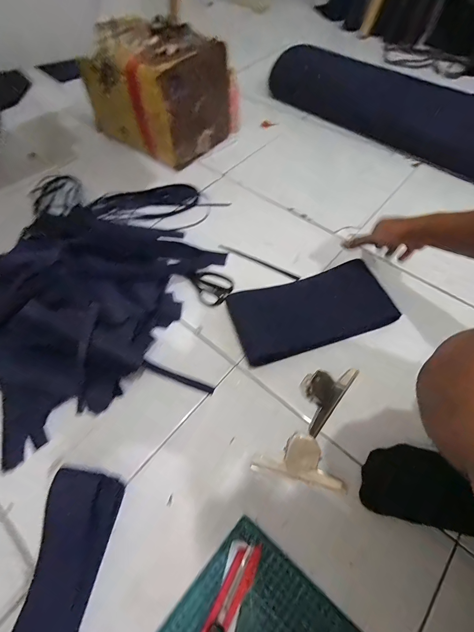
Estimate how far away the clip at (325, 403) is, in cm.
51.3
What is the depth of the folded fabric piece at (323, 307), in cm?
59.4
